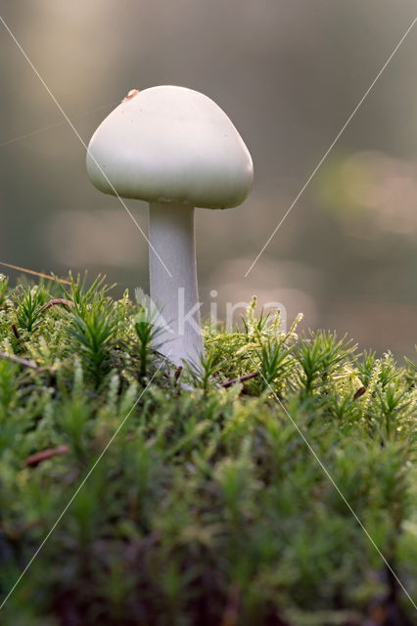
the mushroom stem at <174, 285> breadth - 0.7 inches.
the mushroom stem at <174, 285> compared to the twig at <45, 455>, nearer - The twig.
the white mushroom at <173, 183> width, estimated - 2.2 inches.
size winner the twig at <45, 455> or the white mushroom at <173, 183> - The white mushroom.
